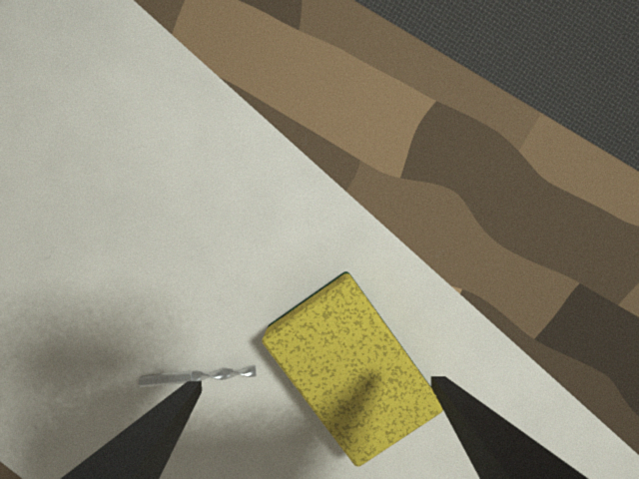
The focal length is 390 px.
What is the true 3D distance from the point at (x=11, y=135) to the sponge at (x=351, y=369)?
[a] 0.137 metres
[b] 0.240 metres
b
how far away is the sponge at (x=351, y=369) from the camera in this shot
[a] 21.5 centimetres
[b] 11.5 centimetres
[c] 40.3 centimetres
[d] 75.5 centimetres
a
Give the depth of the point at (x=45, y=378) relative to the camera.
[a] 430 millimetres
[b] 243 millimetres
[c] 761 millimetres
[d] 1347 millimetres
b
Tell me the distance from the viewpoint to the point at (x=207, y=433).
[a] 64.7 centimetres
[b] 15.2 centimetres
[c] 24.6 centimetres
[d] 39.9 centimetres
c
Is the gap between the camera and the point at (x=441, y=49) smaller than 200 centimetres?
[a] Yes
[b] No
a
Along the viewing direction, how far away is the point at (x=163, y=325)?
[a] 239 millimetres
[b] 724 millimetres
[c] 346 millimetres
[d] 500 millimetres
a
